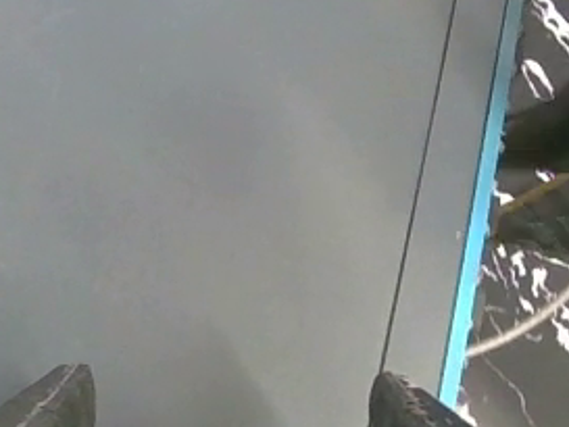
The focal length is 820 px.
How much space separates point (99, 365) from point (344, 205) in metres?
0.07

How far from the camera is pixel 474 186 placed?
0.22 meters

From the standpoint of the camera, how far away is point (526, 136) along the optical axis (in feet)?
0.89

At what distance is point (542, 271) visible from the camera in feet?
2.01

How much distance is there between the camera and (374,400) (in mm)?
187

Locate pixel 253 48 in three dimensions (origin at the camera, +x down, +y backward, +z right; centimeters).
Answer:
(-4.3, -21.8, -0.8)

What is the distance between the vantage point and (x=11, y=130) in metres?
0.19

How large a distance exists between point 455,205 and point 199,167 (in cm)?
6.9

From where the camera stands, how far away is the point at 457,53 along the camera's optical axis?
0.24 m

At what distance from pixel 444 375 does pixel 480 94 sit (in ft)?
0.27

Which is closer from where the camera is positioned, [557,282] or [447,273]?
[447,273]

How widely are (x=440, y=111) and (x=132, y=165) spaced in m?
0.09

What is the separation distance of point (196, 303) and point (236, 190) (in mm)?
31

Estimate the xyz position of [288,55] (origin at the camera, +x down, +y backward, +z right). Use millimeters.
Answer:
(-41, -220, 1)

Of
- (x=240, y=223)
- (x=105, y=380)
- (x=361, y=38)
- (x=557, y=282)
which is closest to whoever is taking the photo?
(x=105, y=380)

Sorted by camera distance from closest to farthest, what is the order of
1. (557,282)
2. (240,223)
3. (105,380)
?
(105,380) < (240,223) < (557,282)

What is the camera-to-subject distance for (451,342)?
204 mm

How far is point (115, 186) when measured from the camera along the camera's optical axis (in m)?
0.19

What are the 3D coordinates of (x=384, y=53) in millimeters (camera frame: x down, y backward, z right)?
(-43, -229, 27)

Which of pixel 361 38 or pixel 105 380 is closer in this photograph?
pixel 105 380

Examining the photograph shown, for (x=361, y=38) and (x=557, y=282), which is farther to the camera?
(x=557, y=282)

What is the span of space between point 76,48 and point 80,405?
4.05 inches

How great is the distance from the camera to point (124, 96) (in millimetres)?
202
